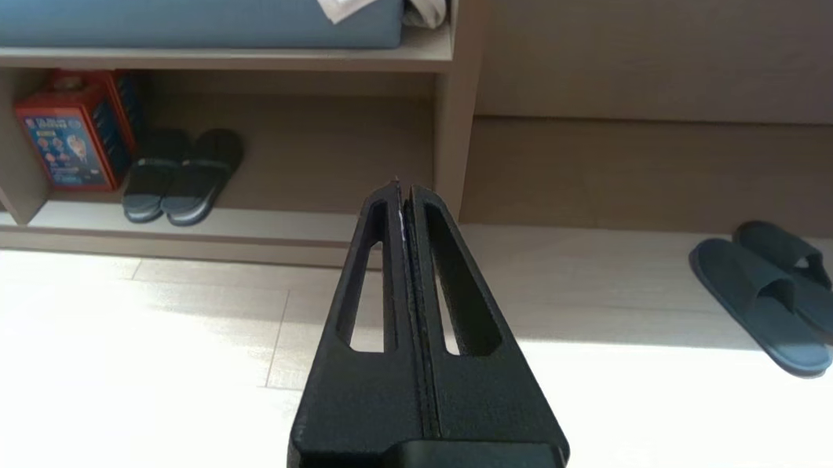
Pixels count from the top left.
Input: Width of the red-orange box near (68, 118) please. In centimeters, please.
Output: Approximately 16.2cm.
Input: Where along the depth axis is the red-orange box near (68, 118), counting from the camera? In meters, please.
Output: Approximately 0.939m.
